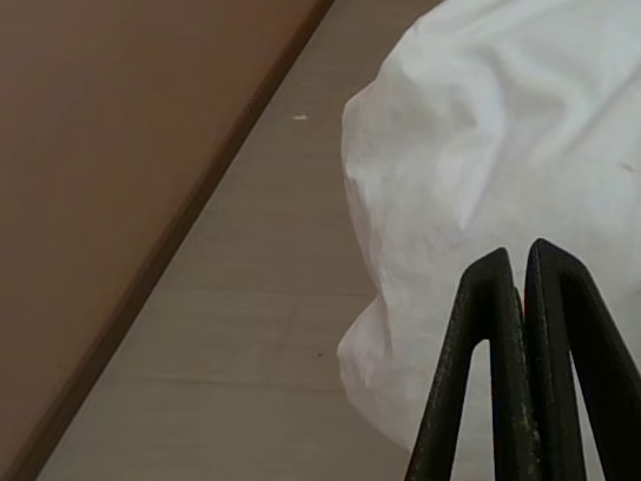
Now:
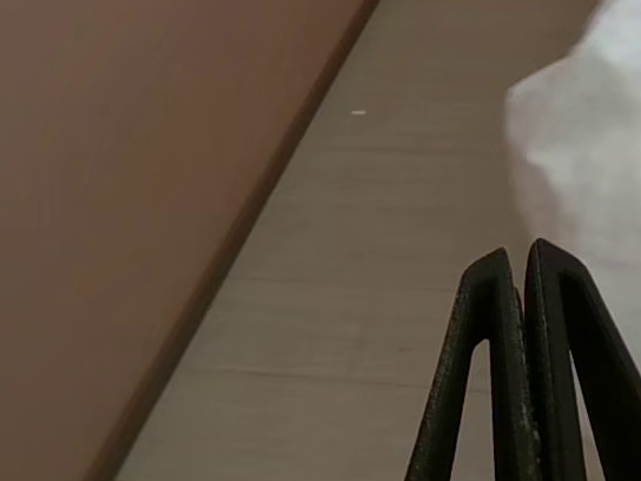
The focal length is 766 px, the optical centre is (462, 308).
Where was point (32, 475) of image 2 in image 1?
out of view
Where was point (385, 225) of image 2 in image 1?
[316, 230]
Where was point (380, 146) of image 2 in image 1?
[317, 151]
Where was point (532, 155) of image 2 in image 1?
[350, 169]
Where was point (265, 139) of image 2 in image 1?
[200, 146]
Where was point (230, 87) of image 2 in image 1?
[157, 96]
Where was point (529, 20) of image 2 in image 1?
hidden
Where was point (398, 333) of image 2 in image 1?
[320, 337]
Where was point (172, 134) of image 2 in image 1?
[91, 145]
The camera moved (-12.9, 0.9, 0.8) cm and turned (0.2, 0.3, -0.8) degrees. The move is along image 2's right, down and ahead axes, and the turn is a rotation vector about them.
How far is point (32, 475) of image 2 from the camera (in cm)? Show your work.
In image 1: out of view, so can't triangulate
Depth: about 85.9 cm
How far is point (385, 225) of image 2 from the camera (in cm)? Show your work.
In image 1: (316, 230)
Lens distortion: small
Corrected for the turn = (316, 230) rotated by (-0.2, -0.3, 0.8) degrees = (313, 231)
Disparity in x = 313 - 385 = -72 px
Pixels from centre = 313 - 462 = -149 px
Depth = (focal length * move right - pixels from centre * move ahead) / disparity = (766 * (-12.9) - (-149) * 0.8) / (-72) = (-9881.4 - (-119.2)) / (-72) = -9762.2 / (-72) = 135.6 cm
